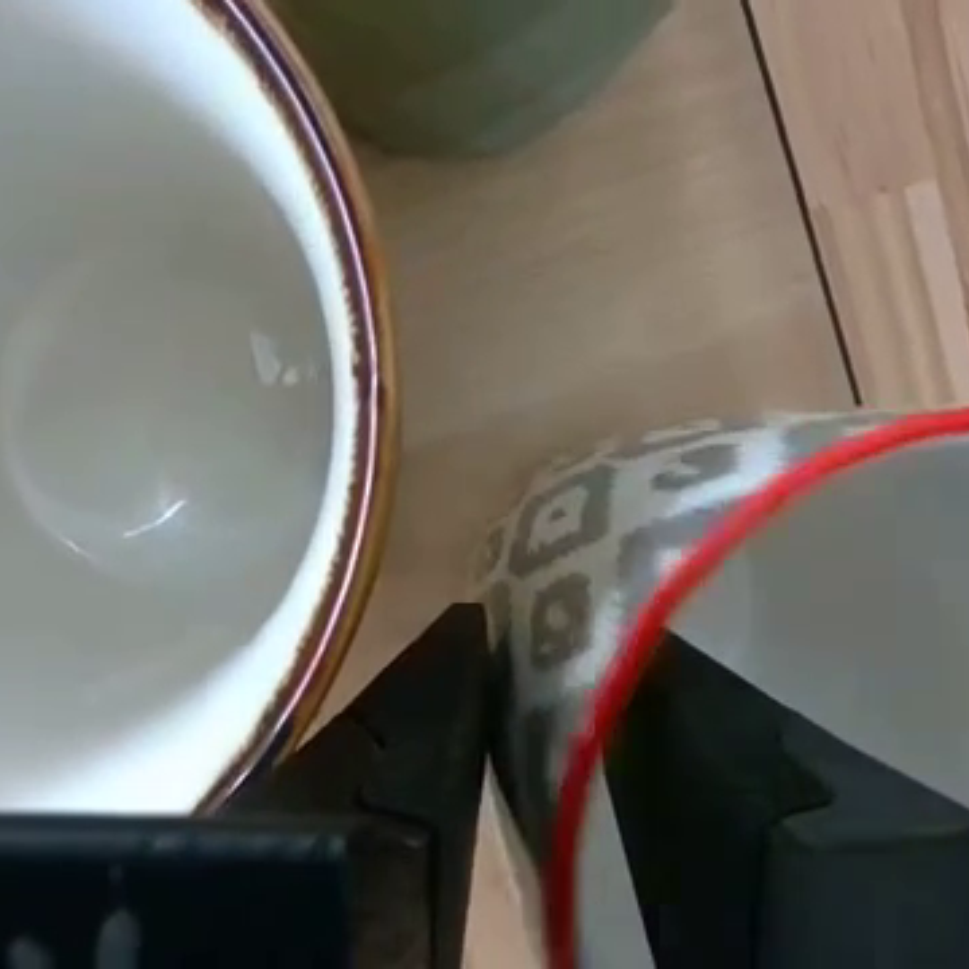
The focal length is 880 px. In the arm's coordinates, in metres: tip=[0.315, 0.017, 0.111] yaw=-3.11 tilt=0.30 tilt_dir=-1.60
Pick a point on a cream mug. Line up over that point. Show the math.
Cream mug: at (1, 367)
Spot straight below the gripper: (502, 540)
Gap right in the picture ≈ -0.102 m
Gap up in the picture ≈ 0.040 m
Picture right, in the arm's axes = (cos(yaw), sin(yaw)) = (cos(-3.11), sin(-3.11)) = (-1.000, -0.032)
Picture up, in the arm's axes = (-sin(yaw), cos(yaw)) = (0.032, -1.000)
Move = gap right × picture right + gap up × picture up = -0.102 × (-1.000, -0.032) + 0.040 × (0.032, -1.000) = (0.103, -0.037) m
New position = tip + move = (0.315, 0.017) + (0.103, -0.037) = (0.418, -0.020) m
Length of the move = √(0.103² + (-0.037)²) = 0.109 m
Lined up already (within 0.02 m)? 0.109 ≥ 0.02, so no
